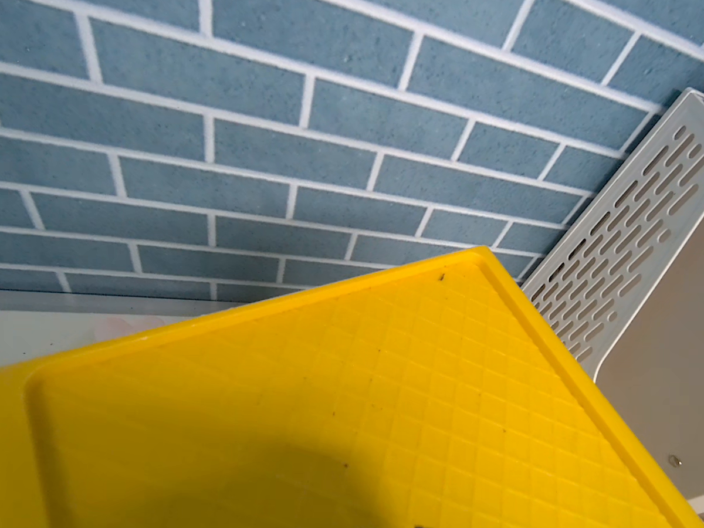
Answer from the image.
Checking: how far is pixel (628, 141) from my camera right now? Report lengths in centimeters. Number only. 34
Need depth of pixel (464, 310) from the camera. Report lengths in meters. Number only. 0.14
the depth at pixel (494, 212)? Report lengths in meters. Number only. 0.39
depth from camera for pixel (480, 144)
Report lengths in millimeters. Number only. 331
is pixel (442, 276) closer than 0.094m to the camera nope
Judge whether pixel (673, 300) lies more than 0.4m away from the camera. nope
